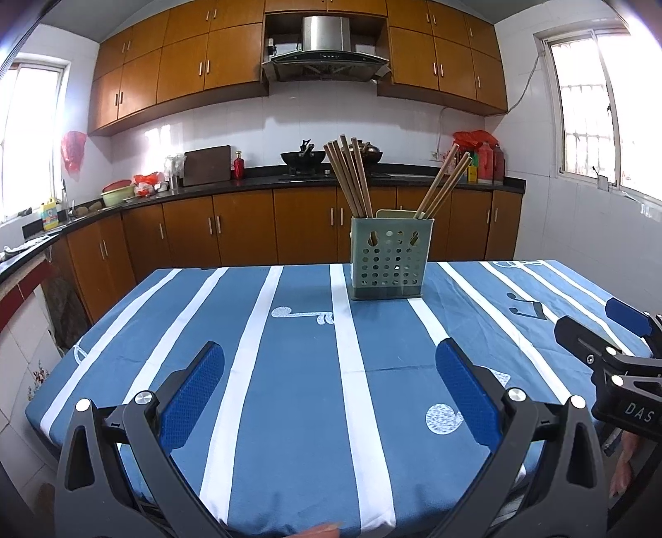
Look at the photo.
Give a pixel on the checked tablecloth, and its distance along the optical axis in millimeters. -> I don't see a checked tablecloth.
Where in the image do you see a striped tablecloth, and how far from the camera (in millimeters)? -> (298, 414), 222 millimeters
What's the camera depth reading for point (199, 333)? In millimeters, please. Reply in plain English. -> From where the picture was taken, point (199, 333) is about 335 millimeters away.
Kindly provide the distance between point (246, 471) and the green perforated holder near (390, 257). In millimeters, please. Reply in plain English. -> As the crow flies, point (246, 471) to the green perforated holder near (390, 257) is 355 millimeters.
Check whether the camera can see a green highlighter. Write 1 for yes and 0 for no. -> 0
